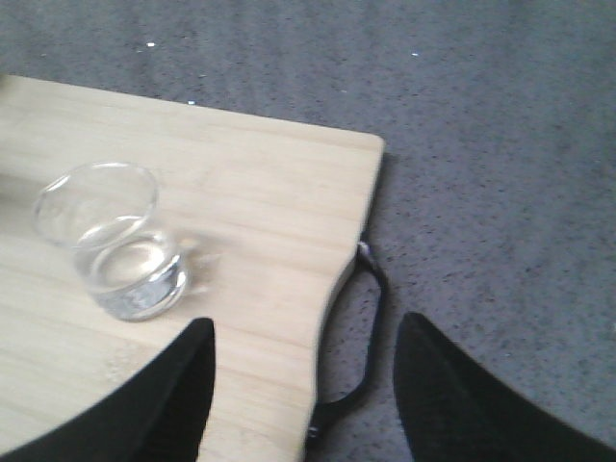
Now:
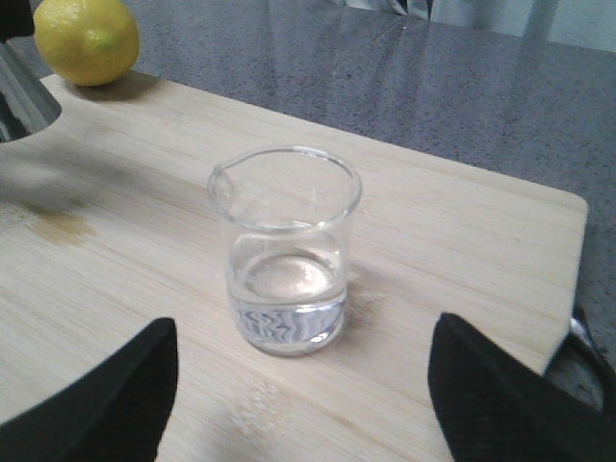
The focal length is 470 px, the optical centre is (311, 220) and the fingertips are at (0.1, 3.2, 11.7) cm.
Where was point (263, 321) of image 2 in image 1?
[119, 301]
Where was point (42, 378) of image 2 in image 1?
out of view
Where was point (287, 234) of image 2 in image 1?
[112, 239]
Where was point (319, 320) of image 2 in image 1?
[163, 287]
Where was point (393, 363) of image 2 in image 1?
[226, 307]
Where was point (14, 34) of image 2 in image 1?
out of view
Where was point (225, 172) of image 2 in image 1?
[48, 195]
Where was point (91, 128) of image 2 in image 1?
out of view
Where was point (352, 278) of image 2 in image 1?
[194, 246]
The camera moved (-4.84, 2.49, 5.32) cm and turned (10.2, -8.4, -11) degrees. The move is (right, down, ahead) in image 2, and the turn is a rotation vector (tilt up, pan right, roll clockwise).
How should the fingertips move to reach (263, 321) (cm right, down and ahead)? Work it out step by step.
Match in image 1: (119, 301)
Lens distortion: small
With the camera's turn undone = (119, 301) rotated by (-10.2, 8.4, 11) degrees = (170, 352)
Disparity in x = 170 − 263 = -93 px
Pixels from centre = 170 − 311 = -141 px
Depth = (focal length × move right − pixels from centre × move ahead) / disparity = (470 × (-4.84) − (-141) × 5.32) / (-93) = (-2274.8 − (-750.12)) / (-93) = -1524.68 / (-93) = 16.4 cm
Right of the camera = (x − centre x) × depth / focal length = (263 − 311) × 16.4 / 470 = -1.7 cm
Down from the camera = (y − centre y) × depth / focal length = (321 − 220) × 16.4 / 470 = 3.5 cm
Offset = (right, down, depth) − fingertips = (-1.7, 3.5, 16.4) − (0.1, 3.2, 11.7) = (-1.8, 0.3, 4.7) cm
Is that point where the fingertips would close? no
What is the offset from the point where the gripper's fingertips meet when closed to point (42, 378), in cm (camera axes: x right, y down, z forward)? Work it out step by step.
Match in image 1: out of view, so can't triangulate
Depth by eye ≈ 15.6 cm
Right of the camera = (x − centre x) × depth / focal length = (42 − 311) × 15.6 / 470 = -8.9 cm
Down from the camera = (y − centre y) × depth / focal length = (378 − 220) × 15.6 / 470 = 5.2 cm
Offset = (right, down, depth) − fingertips = (-8.9, 5.2, 15.6) − (0.1, 3.2, 11.7) = (-9.0, 2.0, 3.9) cm
Is that point where the fingertips would close? no
